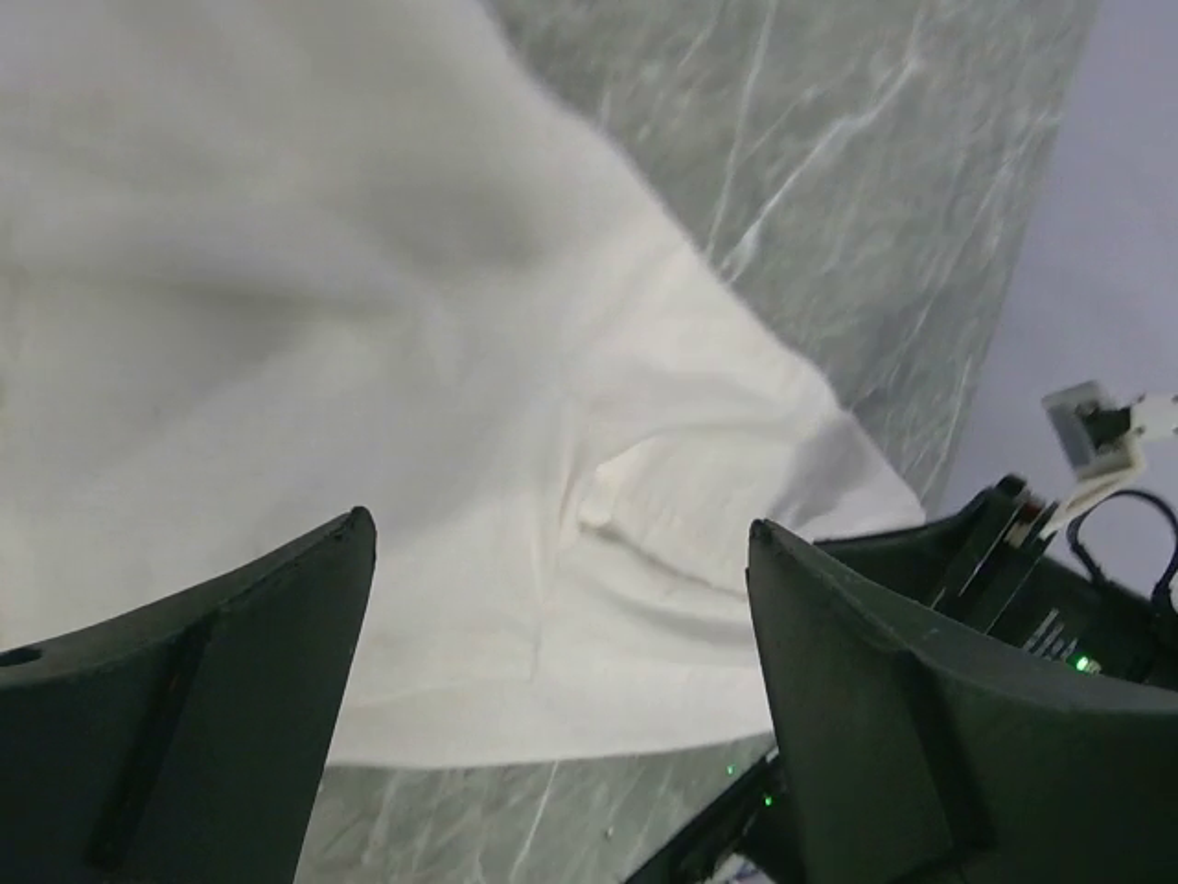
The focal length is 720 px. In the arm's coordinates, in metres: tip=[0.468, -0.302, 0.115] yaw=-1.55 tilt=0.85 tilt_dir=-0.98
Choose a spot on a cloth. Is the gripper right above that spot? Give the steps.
Cloth: pixel (324, 267)
Where the gripper would land: (338, 397)
Error right in the image ≈ 0.001 m
Error up in the image ≈ 0.039 m
Image right, in the arm's axes = (cos(yaw), sin(yaw)) = (cos(-1.55), sin(-1.55)) = (0.021, -1.000)
Image up, in the arm's axes = (-sin(yaw), cos(yaw)) = (1.000, 0.021)
Move = error right × image right + error up × image up = 0.001 × (0.021, -1.000) + 0.039 × (1.000, 0.021) = (0.039, 0.000) m
Target = tip + move = (0.468, -0.302) + (0.039, 0.000) = (0.507, -0.302) m
Length of the move = √(0.039² + 0.000²) = 0.039 m
Lined up (within 0.02 m)? 0.039 ≥ 0.02, so no
